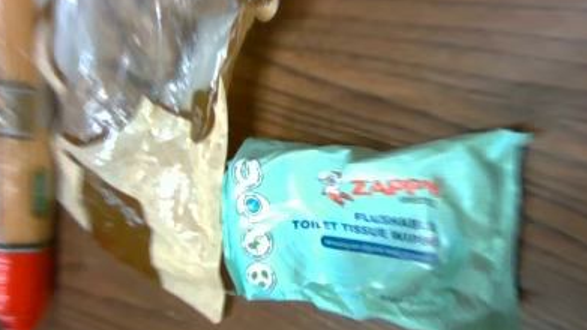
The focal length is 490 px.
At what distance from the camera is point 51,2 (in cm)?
26.2

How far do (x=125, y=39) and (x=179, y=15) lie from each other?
0.118 ft

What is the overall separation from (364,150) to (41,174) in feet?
0.752

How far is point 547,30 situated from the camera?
0.161 meters

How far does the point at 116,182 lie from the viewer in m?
0.254

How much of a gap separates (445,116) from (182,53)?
0.382 feet

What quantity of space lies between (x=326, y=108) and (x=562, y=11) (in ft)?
0.317

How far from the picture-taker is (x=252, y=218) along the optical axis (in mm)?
202

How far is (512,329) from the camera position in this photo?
168 mm

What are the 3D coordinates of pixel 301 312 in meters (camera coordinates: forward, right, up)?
(0.236, 0.004, -0.073)

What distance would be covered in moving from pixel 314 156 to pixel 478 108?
63mm

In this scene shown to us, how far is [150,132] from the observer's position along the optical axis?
0.240 metres

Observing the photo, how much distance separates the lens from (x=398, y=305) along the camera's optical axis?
17.2cm

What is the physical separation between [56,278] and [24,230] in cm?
5.0

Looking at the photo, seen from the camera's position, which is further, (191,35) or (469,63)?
(191,35)

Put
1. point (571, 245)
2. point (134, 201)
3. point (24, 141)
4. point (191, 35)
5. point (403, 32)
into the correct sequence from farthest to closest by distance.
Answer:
1. point (24, 141)
2. point (134, 201)
3. point (191, 35)
4. point (403, 32)
5. point (571, 245)

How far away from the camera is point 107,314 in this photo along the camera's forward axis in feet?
1.070

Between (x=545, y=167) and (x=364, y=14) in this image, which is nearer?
(x=545, y=167)

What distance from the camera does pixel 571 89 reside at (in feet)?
0.519

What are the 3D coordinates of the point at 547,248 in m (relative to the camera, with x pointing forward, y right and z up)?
(0.167, 0.092, -0.030)

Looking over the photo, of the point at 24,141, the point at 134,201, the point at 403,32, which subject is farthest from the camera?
the point at 24,141

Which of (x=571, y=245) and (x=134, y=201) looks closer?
(x=571, y=245)

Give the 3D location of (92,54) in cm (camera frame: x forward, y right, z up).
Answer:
(25.2, -9.7, 5.3)
